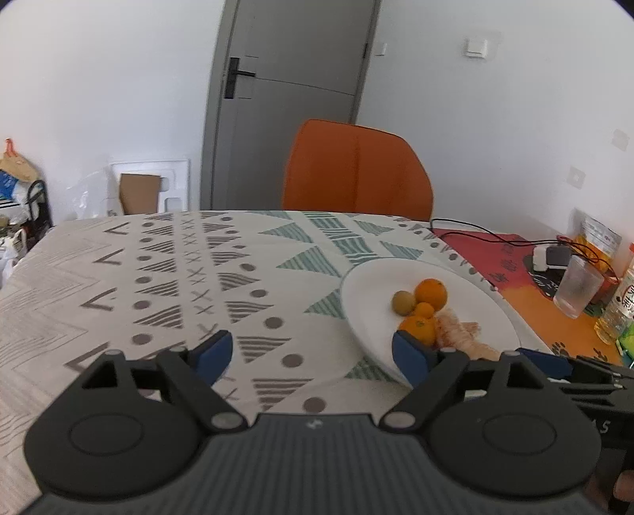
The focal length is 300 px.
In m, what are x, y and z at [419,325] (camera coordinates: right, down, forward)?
(0.096, 0.056, 0.254)

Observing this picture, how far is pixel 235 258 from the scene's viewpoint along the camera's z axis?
1.167 feet

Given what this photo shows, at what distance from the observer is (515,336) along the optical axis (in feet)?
0.85

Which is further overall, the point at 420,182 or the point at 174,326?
the point at 420,182

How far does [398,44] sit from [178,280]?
1.60 meters

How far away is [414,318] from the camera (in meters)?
0.26

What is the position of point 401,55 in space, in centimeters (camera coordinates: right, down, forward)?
(45.3, -108.1, 119.2)

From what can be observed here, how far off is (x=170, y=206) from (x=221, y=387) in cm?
156.0

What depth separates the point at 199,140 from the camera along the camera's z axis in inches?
55.79

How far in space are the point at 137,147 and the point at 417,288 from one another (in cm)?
159.3

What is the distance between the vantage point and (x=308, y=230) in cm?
46.1

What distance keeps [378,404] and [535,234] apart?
84.9 centimetres

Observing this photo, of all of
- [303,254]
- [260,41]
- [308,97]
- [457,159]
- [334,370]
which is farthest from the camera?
[308,97]

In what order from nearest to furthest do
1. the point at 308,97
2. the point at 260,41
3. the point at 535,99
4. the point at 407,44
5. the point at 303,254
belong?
the point at 303,254, the point at 535,99, the point at 407,44, the point at 260,41, the point at 308,97

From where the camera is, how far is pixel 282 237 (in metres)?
0.42

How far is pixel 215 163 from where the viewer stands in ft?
4.98

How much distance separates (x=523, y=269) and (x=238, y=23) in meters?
1.64

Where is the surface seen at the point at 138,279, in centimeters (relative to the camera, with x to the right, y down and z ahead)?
(-19.4, 1.7, 28.5)

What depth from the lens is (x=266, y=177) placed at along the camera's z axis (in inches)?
65.61

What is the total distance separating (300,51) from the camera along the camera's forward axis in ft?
4.33

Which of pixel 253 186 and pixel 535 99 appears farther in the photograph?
pixel 253 186

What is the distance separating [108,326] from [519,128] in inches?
44.44

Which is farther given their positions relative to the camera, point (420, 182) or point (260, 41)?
point (260, 41)
